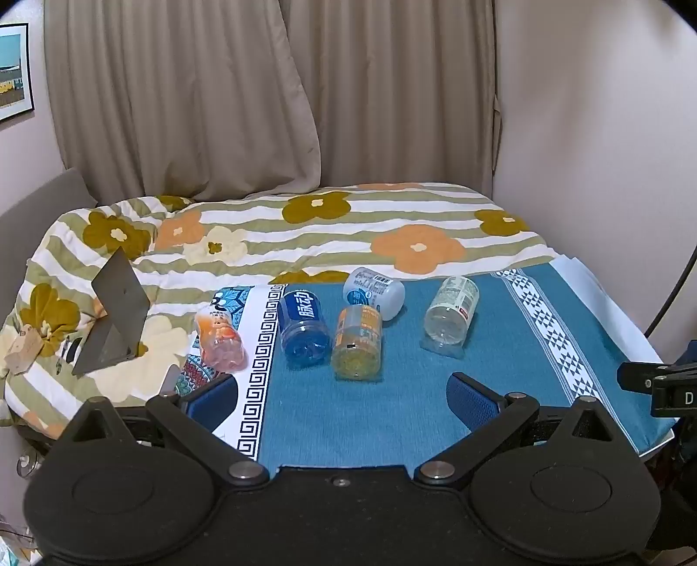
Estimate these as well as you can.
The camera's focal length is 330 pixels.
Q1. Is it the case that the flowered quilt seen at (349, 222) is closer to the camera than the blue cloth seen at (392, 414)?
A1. no

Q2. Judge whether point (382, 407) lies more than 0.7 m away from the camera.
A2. no

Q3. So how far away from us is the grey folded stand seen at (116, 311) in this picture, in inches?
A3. around 24.8 in

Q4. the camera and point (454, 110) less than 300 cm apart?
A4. yes

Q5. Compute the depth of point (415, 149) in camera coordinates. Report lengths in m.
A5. around 1.422 m

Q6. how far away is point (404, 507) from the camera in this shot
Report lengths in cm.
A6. around 5.1 cm

